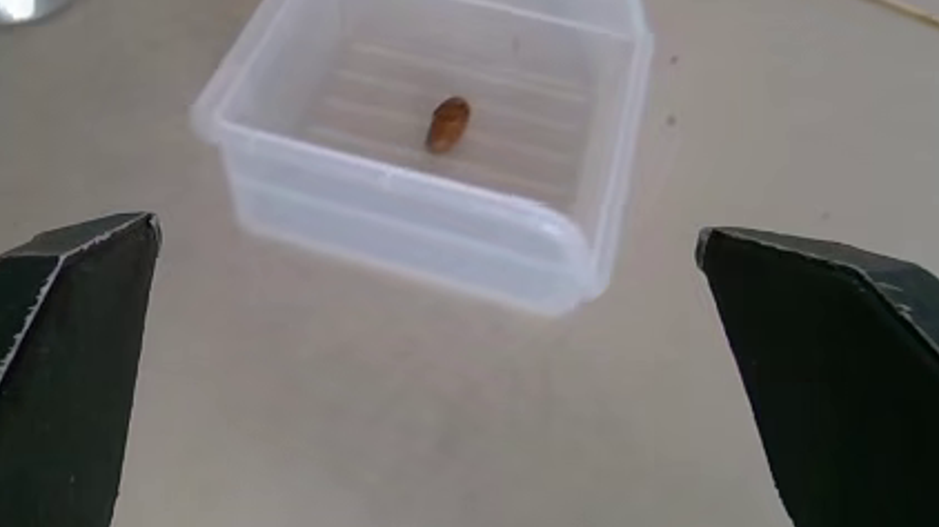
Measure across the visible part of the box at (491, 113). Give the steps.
True span ~ 12.0 cm
Edges: (232, 49), (633, 149)
Apparent span = sqrt((633 - 232)**2 + (149 - 49)**2) = 413 px
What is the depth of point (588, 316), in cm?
22.9
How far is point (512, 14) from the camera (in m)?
0.287
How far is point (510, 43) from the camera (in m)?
0.290
